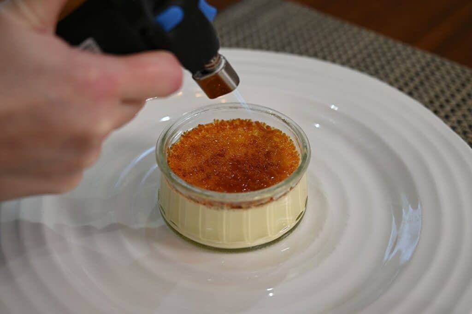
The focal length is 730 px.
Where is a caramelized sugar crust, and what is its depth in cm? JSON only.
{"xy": [233, 156], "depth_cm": 42.9}
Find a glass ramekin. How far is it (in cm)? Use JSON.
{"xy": [232, 208], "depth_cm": 39.0}
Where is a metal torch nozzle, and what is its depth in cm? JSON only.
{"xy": [217, 77], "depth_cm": 37.1}
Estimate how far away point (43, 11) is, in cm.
31.9
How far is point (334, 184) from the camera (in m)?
0.433
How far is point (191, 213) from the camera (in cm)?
39.7
